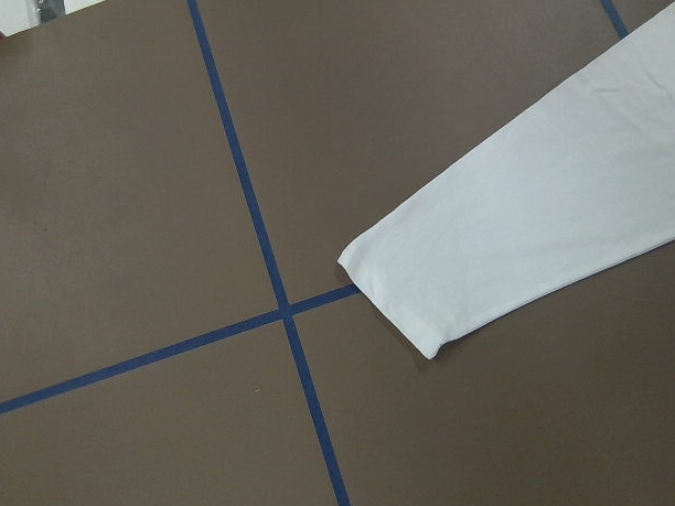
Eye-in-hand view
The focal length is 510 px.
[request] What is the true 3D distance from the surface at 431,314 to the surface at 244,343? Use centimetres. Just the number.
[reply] 17.6
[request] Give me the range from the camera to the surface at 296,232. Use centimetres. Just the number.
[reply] 49.8
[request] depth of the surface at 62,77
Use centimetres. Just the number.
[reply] 56.1
